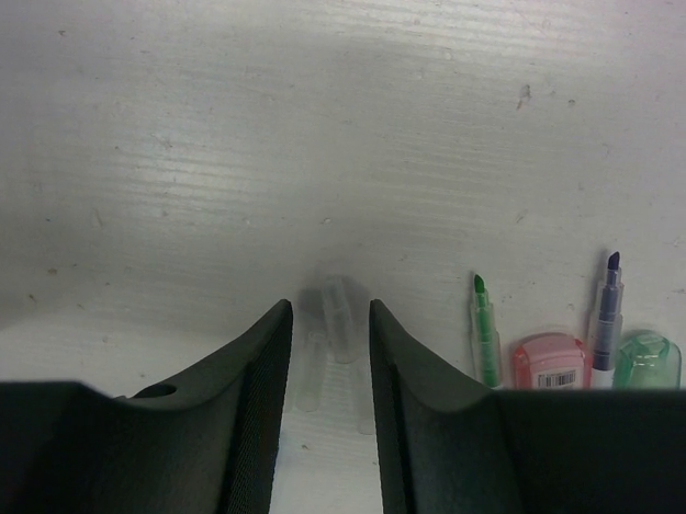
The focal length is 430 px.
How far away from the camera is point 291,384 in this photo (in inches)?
6.80

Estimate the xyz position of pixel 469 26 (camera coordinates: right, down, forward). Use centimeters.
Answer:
(3.6, -6.6, 12.2)

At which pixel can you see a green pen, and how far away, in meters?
(484, 330), 0.155 meters

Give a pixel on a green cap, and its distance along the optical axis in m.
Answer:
(648, 363), 0.154 m

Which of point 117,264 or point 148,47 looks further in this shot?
point 117,264

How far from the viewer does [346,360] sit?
0.17m

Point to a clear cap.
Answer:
(341, 320)

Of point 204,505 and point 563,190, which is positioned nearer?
point 204,505

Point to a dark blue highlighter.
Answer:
(607, 313)

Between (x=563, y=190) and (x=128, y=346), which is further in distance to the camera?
(x=128, y=346)

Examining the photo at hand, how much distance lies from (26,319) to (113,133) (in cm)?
8.6

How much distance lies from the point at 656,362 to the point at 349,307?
0.376 ft

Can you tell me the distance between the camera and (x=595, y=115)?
0.426 ft

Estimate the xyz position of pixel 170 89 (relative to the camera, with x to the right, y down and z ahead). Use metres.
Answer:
(-0.053, -0.051, 0.131)

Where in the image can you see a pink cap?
[549,363]

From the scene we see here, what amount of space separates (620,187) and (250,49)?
12.5 centimetres

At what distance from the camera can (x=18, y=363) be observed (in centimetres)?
17.4

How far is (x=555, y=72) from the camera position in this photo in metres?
0.13

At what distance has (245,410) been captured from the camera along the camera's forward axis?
0.09 m

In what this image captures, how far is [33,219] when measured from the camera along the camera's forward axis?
14.9 cm

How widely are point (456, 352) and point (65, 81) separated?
0.16 meters

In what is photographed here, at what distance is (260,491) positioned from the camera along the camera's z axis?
4.09 inches
